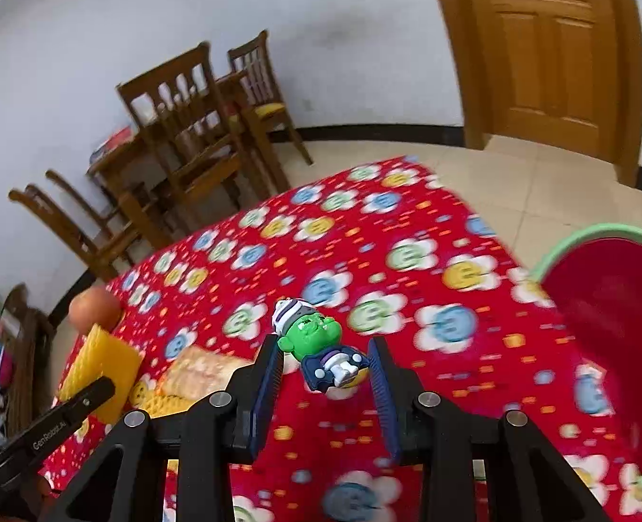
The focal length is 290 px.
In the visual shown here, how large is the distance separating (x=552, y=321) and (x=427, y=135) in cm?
162.9

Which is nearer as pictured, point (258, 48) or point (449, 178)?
point (449, 178)

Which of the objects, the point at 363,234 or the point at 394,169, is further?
the point at 394,169

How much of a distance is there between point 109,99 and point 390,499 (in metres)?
2.56

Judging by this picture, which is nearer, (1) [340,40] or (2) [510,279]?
(2) [510,279]

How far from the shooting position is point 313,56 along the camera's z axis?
1.55m

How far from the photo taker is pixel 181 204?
1.10m

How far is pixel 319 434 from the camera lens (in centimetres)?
14.8

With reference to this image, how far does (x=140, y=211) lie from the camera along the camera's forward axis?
3.373 ft

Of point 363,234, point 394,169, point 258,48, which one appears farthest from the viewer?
point 258,48

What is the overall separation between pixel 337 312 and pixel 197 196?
1.09 metres

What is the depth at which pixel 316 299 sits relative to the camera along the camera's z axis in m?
0.23

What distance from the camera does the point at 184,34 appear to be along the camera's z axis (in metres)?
1.76

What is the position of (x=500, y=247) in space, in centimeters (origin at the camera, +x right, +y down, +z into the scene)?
(13.7, -1.1, 19.5)

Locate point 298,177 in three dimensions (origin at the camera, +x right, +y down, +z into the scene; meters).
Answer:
(-0.141, -0.513, 1.760)

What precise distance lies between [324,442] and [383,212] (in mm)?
208

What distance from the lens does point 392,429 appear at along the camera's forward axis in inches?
2.59

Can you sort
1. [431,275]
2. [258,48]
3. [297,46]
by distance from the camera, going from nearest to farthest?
[431,275] → [258,48] → [297,46]

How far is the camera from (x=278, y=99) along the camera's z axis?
1530 mm

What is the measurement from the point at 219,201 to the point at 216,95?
0.92 metres

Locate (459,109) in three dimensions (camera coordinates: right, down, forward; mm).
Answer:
(715, -793, 1268)

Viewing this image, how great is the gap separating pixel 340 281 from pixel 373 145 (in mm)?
1721

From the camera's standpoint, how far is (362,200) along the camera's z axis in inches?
12.04
